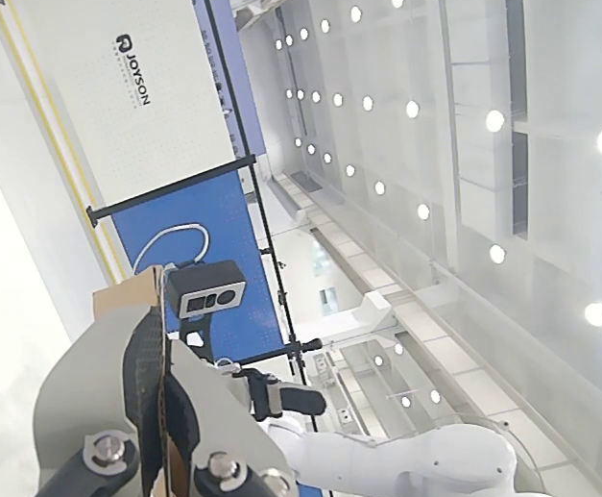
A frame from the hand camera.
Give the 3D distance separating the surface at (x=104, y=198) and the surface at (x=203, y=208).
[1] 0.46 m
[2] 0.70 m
[2]
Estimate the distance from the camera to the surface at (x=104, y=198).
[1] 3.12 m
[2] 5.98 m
[1]
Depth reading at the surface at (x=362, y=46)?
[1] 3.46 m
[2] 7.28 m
[2]
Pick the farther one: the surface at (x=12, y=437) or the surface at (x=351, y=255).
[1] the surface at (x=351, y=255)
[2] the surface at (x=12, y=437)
[1]
